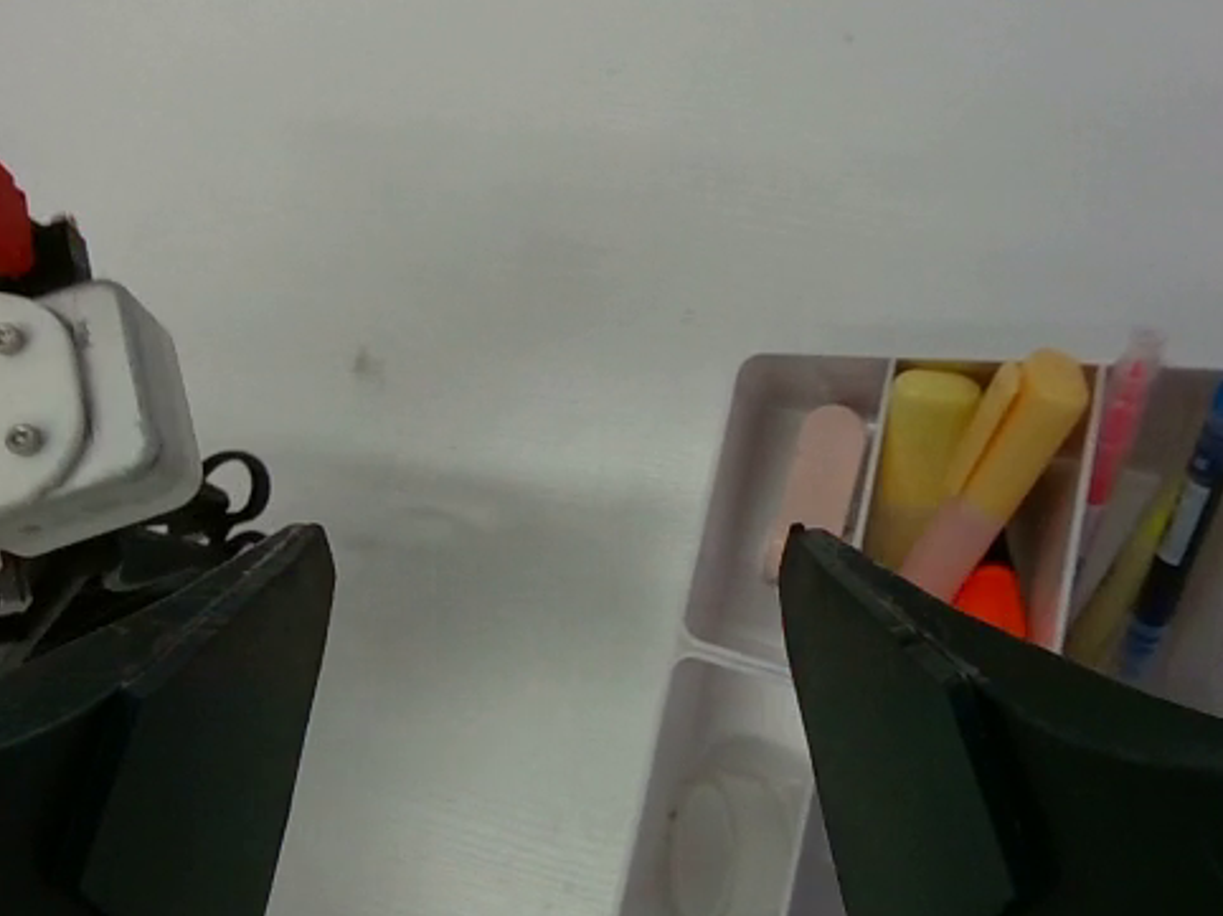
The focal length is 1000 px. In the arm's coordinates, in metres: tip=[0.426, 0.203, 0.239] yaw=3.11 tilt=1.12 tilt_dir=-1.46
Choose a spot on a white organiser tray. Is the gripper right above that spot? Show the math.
White organiser tray: pixel (726, 546)
Spot straight below the gripper: (739, 611)
Gap right in the picture ≈ -0.001 m
Gap up in the picture ≈ 0.020 m
Picture right, in the arm's axes = (cos(yaw), sin(yaw)) = (cos(3.11), sin(3.11)) = (-1.000, 0.032)
Picture up, in the arm's axes = (-sin(yaw), cos(yaw)) = (-0.032, -1.000)
Move = gap right * picture right + gap up * picture up = -0.001 * (-1.000, 0.032) + 0.020 * (-0.032, -1.000) = (0.000, -0.020) m
Target = tip + move = (0.426, 0.203) + (0.000, -0.020) = (0.426, 0.183) m
Distance to move = sqrt(0.000^2 + (-0.020)^2) = 0.02000 m
Lined up (within 0.02 m)? 0.02000 >= 0.02, so no
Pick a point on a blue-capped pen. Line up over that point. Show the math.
Blue-capped pen: pixel (1209, 470)
Spot straight below the gripper: (739, 611)
Gap right in the picture ≈ 0.126 m
Gap up in the picture ≈ 0.027 m
Picture right, in the arm's axes = (cos(yaw), sin(yaw)) = (cos(3.11), sin(3.11)) = (-1.000, 0.032)
Picture up, in the arm's axes = (-sin(yaw), cos(yaw)) = (-0.032, -1.000)
Move = gap right * picture right + gap up * picture up = 0.126 * (-1.000, 0.032) + 0.027 * (-0.032, -1.000) = (-0.127, -0.023) m
Target = tip + move = (0.426, 0.203) + (-0.127, -0.023) = (0.299, 0.180) m
Distance to move = sqrt((-0.127)^2 + (-0.023)^2) = 0.129 m
Lined up to begin with (within 0.02 m)? 0.129 >= 0.02, so no
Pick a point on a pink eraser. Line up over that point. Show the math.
Pink eraser: pixel (825, 478)
Spot straight below the gripper: (739, 611)
Gap right in the picture ≈ 0.033 m
Gap up in the picture ≈ 0.041 m
Picture right, in the arm's axes = (cos(yaw), sin(yaw)) = (cos(3.11), sin(3.11)) = (-1.000, 0.032)
Picture up, in the arm's axes = (-sin(yaw), cos(yaw)) = (-0.032, -1.000)
Move = gap right * picture right + gap up * picture up = 0.033 * (-1.000, 0.032) + 0.041 * (-0.032, -1.000) = (-0.034, -0.040) m
Target = tip + move = (0.426, 0.203) + (-0.034, -0.040) = (0.392, 0.163) m
Distance to move = sqrt((-0.034)^2 + (-0.040)^2) = 0.052 m
Lined up to begin with (within 0.02 m)? 0.052 >= 0.02, so no
